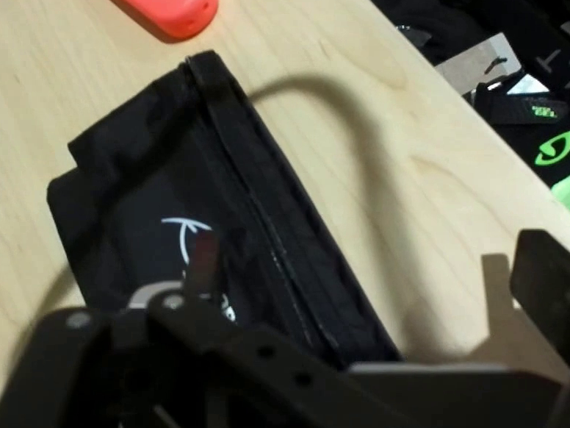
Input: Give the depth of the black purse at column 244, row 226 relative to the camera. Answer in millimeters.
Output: roughly 194 mm
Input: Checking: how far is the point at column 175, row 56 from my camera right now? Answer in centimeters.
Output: roughly 26 cm
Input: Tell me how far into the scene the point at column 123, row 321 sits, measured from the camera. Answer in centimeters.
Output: roughly 12 cm
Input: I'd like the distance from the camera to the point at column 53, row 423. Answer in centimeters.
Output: roughly 8 cm
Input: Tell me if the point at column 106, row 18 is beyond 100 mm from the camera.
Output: yes
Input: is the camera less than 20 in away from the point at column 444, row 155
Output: yes
